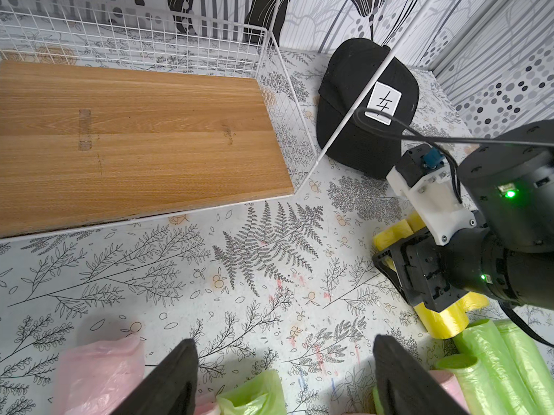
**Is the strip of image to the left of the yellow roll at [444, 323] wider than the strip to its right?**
yes

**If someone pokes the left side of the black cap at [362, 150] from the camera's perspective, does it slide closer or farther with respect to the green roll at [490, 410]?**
closer

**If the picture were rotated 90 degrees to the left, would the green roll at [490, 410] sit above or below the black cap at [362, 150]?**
above

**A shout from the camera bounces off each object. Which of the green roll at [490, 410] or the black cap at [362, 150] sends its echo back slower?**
the black cap

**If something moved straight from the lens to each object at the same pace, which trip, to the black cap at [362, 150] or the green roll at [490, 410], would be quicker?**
the green roll

